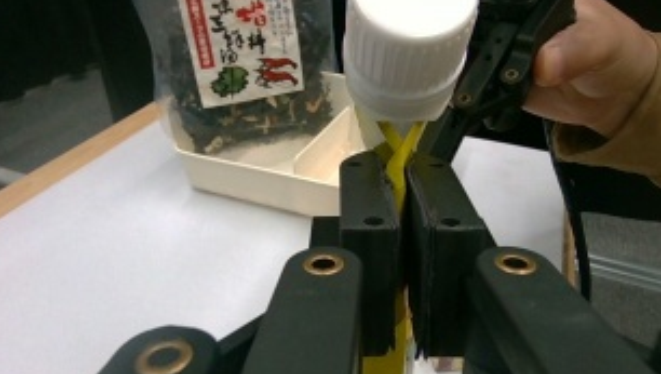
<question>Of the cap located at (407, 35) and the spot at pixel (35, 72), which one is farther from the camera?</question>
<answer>The spot at pixel (35, 72).</answer>
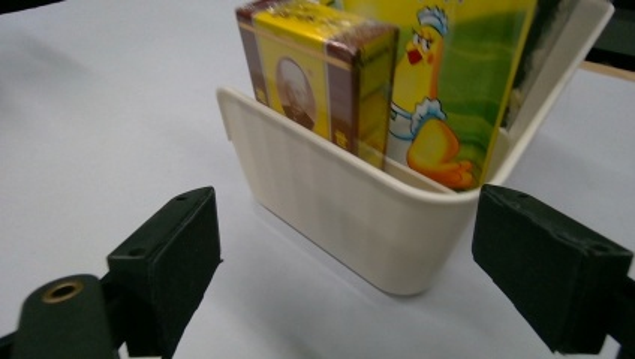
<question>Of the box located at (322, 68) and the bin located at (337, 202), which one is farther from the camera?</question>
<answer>The bin.</answer>
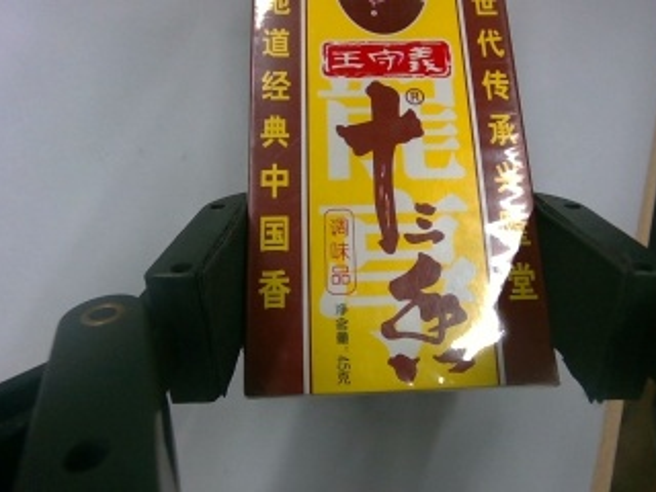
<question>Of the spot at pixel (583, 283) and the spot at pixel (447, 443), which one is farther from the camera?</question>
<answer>The spot at pixel (447, 443).</answer>
